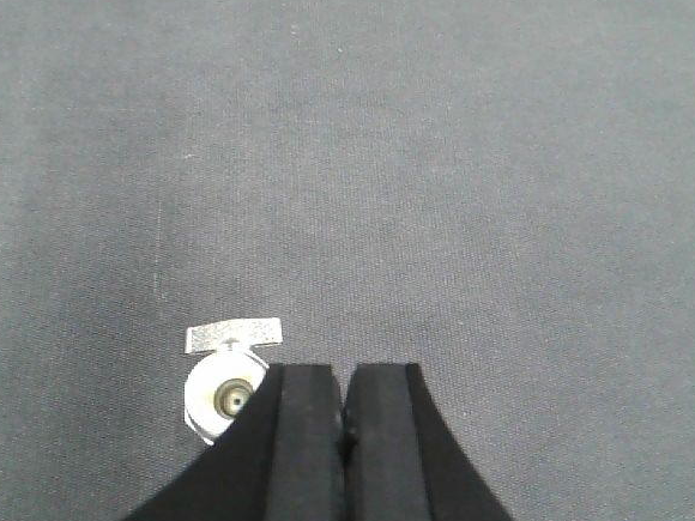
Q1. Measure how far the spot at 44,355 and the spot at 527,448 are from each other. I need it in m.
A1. 0.274 metres

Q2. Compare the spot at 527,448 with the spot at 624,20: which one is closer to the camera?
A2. The spot at 527,448

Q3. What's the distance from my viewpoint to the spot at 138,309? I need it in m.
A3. 0.350 metres

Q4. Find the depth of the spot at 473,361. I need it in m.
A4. 0.355 metres

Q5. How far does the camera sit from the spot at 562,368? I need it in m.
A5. 0.358 metres

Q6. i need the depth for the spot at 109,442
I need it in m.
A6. 0.315 metres

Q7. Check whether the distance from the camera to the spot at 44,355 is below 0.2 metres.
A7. No

